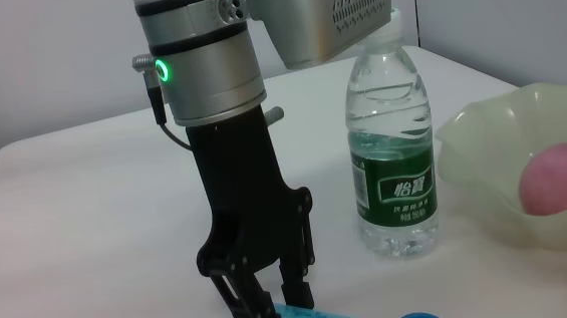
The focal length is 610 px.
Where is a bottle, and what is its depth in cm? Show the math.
Position in the image: (387, 102)
Edge pixels: (348, 139), (432, 130)
Apparent span = √((432 - 348)² + (139 - 130)²) = 84 px
Real span ≈ 5.9 cm
Distance = focal length · real span / apparent span = 610 · 5.9 / 84 = 42.8 cm
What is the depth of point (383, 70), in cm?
41.0
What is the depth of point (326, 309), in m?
0.408
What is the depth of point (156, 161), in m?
0.671
